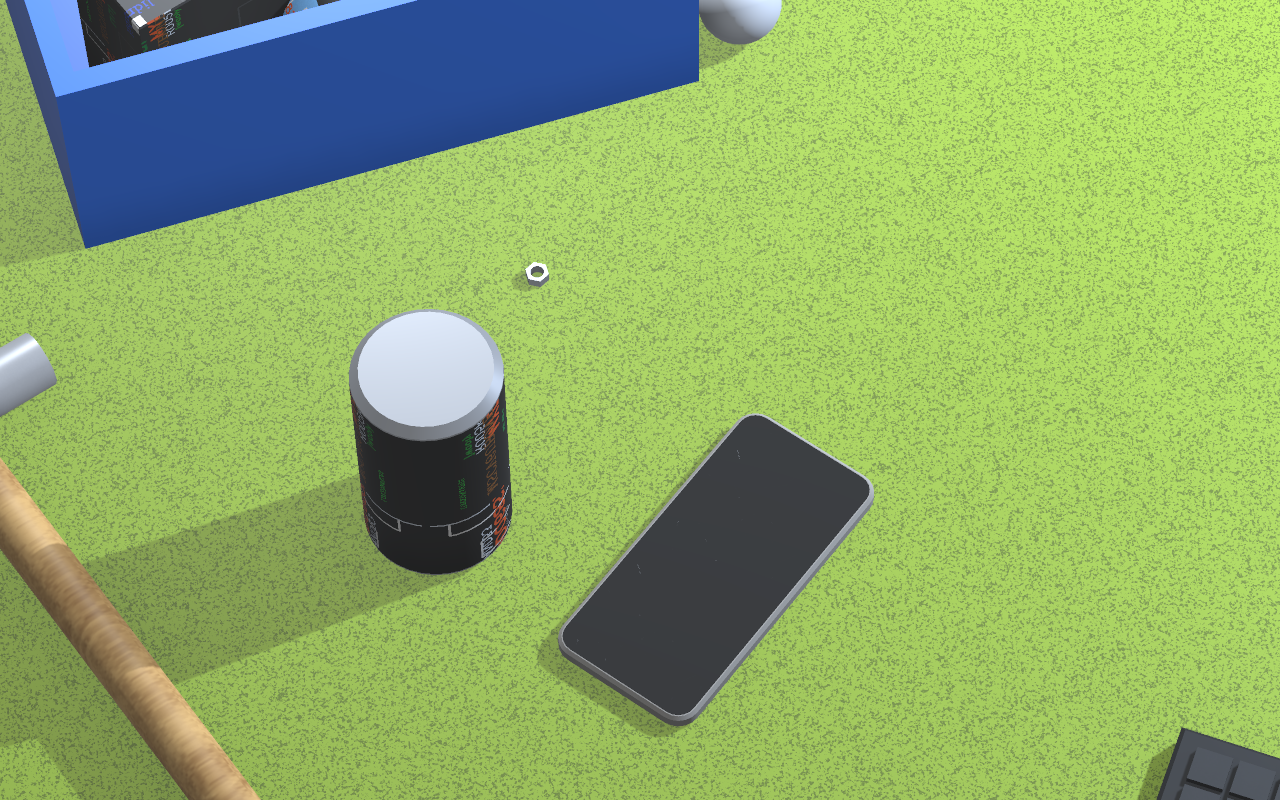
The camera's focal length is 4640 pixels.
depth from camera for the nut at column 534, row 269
~214 cm
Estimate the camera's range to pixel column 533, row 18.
~212 cm
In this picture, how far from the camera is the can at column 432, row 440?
~196 cm
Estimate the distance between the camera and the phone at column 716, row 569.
~205 cm
